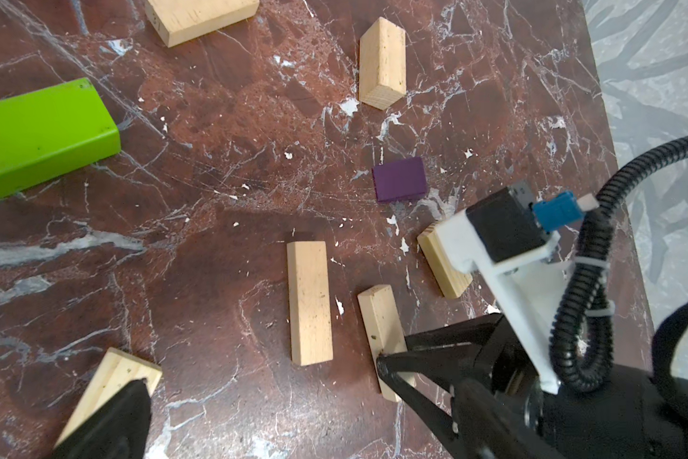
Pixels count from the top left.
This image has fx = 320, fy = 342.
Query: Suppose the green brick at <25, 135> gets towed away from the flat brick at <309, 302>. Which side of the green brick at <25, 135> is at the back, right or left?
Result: Right
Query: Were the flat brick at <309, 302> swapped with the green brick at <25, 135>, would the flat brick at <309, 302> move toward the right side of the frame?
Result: No
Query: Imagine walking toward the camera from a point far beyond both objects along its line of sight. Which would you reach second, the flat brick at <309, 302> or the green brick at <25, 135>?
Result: The green brick
